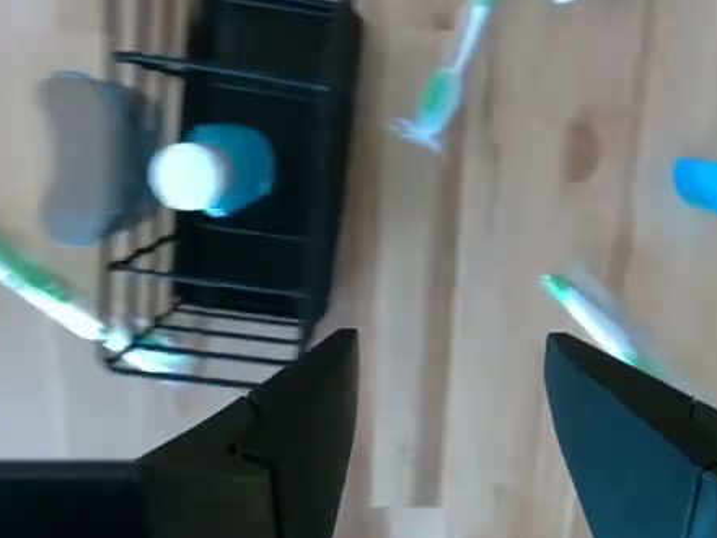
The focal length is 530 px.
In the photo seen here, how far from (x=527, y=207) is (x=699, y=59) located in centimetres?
11.8

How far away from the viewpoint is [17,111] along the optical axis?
0.279 m

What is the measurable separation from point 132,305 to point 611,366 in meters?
0.273

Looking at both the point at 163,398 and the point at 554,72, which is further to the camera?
the point at 163,398

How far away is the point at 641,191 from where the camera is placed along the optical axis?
27.7 cm

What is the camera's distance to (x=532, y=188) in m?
0.279

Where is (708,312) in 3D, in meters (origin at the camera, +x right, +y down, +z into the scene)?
(0.206, 0.025, 0.292)

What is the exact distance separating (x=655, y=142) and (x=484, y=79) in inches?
3.94

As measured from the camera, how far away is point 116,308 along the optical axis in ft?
0.989

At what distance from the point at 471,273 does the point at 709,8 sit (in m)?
0.183

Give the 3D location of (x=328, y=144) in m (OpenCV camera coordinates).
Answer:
(-0.014, -0.062, 0.267)

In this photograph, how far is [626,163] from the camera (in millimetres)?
274

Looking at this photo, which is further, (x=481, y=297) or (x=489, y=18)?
(x=481, y=297)

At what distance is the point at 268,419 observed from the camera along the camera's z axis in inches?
2.75

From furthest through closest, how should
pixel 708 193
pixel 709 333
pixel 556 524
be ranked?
pixel 556 524 → pixel 709 333 → pixel 708 193

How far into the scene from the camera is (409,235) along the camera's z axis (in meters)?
0.288

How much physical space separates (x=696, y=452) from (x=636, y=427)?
11 mm

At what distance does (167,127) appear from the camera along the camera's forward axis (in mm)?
278

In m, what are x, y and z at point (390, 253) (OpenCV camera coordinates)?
(0.018, -0.009, 0.290)

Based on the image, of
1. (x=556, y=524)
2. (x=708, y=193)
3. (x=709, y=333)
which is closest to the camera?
(x=708, y=193)

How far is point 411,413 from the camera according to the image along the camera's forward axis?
313mm

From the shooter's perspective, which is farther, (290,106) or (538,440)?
(538,440)

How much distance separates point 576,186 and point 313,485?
252mm
